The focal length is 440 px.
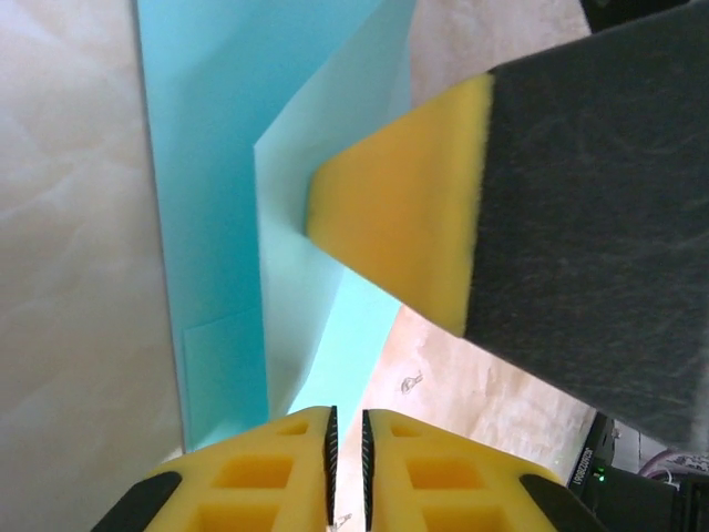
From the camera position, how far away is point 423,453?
0.233 ft

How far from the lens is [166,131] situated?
8.8 centimetres

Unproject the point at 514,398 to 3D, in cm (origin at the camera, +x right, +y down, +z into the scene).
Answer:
(9.5, 7.3, 24.7)

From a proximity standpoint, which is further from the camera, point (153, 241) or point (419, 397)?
point (419, 397)

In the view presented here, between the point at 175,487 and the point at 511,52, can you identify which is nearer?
the point at 175,487

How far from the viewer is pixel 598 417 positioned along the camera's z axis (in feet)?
1.355

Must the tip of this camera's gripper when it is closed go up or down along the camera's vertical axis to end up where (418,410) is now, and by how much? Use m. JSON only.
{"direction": "down", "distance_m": 0.020}

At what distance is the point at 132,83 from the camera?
0.082 meters

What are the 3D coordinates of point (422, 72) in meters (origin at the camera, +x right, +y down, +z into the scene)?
(0.027, -0.071, 0.157)

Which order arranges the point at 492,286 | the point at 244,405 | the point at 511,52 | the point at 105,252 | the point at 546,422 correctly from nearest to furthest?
1. the point at 492,286
2. the point at 105,252
3. the point at 244,405
4. the point at 511,52
5. the point at 546,422

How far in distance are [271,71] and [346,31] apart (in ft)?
0.107

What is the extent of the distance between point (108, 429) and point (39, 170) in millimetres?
49

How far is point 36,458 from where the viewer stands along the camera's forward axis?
74mm

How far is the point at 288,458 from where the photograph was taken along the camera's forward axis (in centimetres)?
7.0

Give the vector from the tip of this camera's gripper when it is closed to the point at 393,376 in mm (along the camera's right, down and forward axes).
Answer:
(16, 3, 61)

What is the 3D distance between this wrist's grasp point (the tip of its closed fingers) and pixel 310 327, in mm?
24

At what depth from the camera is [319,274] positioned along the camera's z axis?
98 millimetres

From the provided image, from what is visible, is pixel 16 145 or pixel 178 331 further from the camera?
pixel 178 331

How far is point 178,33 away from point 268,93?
0.079 feet

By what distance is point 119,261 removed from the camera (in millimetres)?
83

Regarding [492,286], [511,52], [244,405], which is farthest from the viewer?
[511,52]

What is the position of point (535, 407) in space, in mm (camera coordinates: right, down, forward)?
(121, 88, 278)

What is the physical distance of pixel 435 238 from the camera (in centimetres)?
6.1

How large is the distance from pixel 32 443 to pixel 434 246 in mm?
75

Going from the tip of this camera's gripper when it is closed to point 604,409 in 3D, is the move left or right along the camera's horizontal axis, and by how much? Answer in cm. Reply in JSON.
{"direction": "right", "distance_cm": 3.2}

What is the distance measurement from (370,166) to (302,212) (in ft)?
0.074

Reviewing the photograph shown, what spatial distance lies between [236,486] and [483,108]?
0.068m
